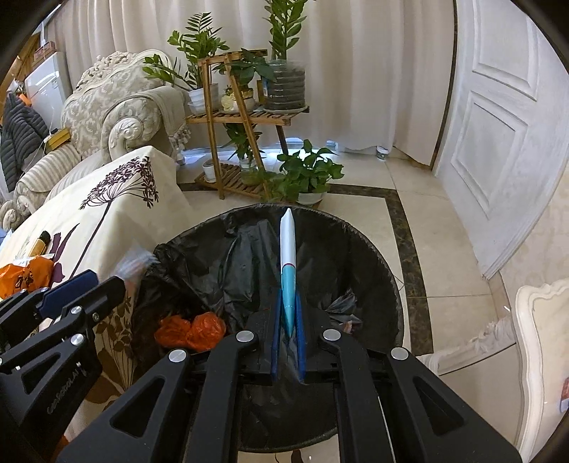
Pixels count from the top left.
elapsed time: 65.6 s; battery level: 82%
So how far away from us is point column 110, row 286 in this picture? No need to be exact. Write numbers in words.
Answer: ten centimetres
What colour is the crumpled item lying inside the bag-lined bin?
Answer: Reddish orange
Distance of the bin at column 361, row 267 from the lens? No need to be exact. Write numbers in words.
Answer: twenty-three centimetres
I want to know how far the spot at column 288, row 264 is from the camera. No need to be exact. Write numbers in words.
Answer: twelve centimetres
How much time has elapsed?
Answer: The elapsed time is 65.6 s.
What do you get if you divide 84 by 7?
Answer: It's 12
What is the distance between the camera and point column 366, row 368? No need to be exact. Write numbers in words.
Answer: six centimetres
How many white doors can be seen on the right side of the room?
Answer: There is one white door.
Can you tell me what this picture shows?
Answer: A black gripper holds a slim white and blue object over a bin lined with a black bag, next to a cloth-covered table in a room with potted plants, an ornate armchair and a white door.
